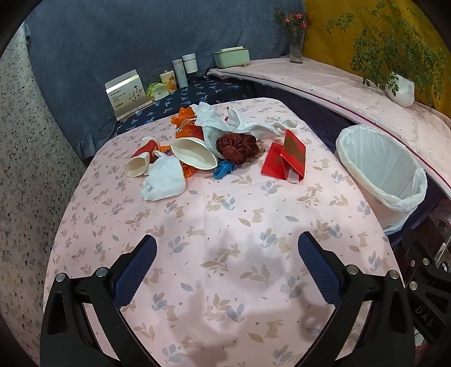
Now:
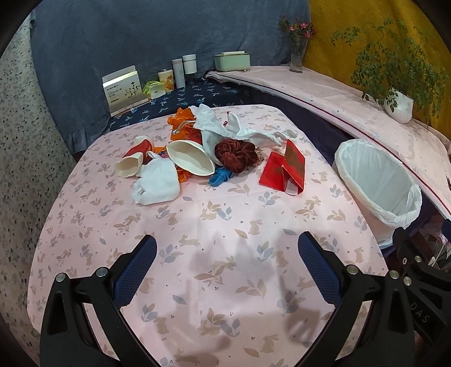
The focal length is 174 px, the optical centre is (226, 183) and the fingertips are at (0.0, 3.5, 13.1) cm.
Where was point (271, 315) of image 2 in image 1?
[275, 300]
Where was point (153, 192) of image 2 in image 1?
[161, 188]
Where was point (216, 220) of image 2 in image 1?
[220, 210]
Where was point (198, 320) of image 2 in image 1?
[204, 306]
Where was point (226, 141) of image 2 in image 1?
[226, 135]
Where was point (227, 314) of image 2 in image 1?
[232, 300]
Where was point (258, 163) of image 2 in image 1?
[260, 155]
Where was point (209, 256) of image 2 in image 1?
[215, 244]
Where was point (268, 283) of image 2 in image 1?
[271, 268]
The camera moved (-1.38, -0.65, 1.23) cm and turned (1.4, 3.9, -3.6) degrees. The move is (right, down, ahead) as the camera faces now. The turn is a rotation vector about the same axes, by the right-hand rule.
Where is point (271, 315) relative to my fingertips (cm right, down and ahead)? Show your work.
Same point in image 1: (275, 300)
Lens distortion: too large to triangulate
Estimated depth ≈ 14.5 cm
Right of the camera ≈ 5.0 cm
Down from the camera ≈ 14.4 cm
From the fingertips = (right, down, depth) - fingertips = (5.0, 14.4, 14.5) - (0.0, 3.5, 13.1) = (5.0, 10.9, 1.4) cm
If I closed now, would that point be between the fingertips? no
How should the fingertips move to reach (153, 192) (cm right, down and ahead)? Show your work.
Same point in image 1: (161, 188)
Lens distortion: small
Without the rotation = (161, 188) rotated by (-1.4, -3.9, 3.6) degrees = (147, 188)
Disparity in x = 147 - 153 = -6 px, too small to triangulate
Estimated depth ≈ 26.1 cm
Right of the camera ≈ -11.6 cm
Down from the camera ≈ 1.4 cm
From the fingertips = (right, down, depth) - fingertips = (-11.6, 1.4, 26.1) - (0.0, 3.5, 13.1) = (-11.6, -2.1, 13.0) cm
If I closed now, would that point be between the fingertips? no
